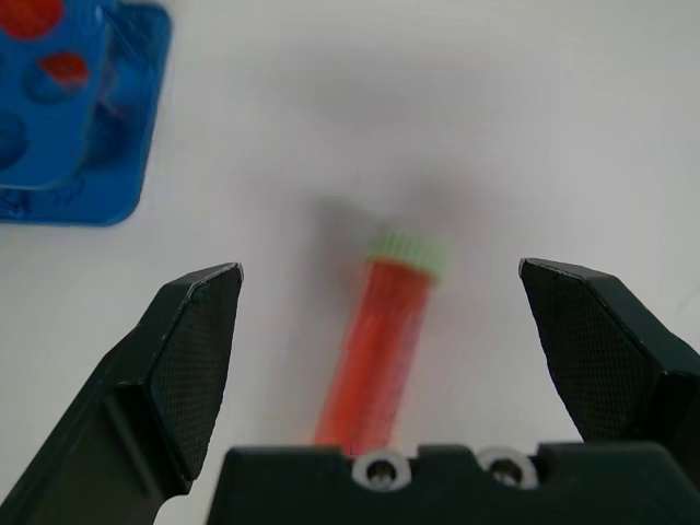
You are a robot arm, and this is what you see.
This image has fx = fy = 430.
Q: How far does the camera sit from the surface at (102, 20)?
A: Looks like 17.1 centimetres.
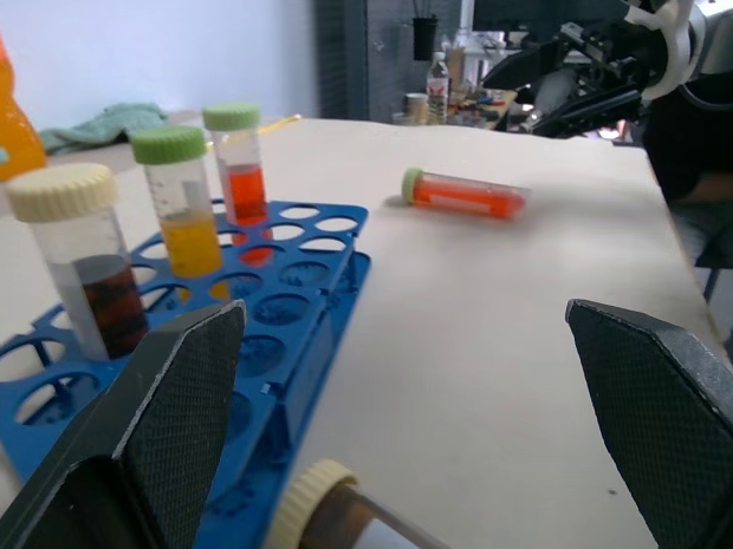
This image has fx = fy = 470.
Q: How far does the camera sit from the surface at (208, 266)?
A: Looks like 25.7 centimetres.
